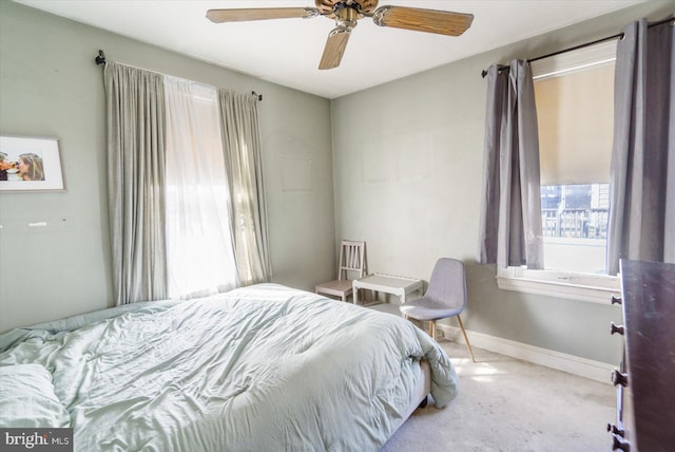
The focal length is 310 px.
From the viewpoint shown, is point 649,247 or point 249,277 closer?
point 649,247

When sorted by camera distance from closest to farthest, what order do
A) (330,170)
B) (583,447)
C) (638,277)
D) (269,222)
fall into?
(638,277) < (583,447) < (269,222) < (330,170)

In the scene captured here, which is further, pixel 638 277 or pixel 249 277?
pixel 249 277

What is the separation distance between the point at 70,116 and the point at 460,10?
2.71m

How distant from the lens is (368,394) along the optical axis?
1.52 metres

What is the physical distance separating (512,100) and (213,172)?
2568 millimetres

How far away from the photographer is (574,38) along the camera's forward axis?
7.48 ft

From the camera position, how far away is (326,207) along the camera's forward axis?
12.8ft

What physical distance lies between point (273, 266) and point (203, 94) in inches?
70.2

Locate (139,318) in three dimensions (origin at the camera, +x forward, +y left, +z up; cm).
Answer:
(212, 136, -63)

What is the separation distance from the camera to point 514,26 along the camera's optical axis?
7.57 feet

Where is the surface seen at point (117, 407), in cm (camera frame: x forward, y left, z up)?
(121, 86, -71)

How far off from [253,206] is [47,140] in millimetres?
1518

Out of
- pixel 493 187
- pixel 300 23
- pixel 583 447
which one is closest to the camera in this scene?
pixel 583 447

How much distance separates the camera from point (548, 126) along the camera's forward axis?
2.43 metres

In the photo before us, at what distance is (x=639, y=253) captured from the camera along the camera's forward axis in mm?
1981

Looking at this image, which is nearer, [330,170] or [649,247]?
[649,247]

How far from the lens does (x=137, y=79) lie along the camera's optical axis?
2.31m

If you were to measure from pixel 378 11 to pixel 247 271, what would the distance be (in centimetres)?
239

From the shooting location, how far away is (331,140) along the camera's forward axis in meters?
3.95

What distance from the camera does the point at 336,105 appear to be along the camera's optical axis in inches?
152

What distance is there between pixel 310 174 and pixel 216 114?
4.09 ft

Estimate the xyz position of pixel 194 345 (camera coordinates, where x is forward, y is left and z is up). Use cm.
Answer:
(175, 81, -68)
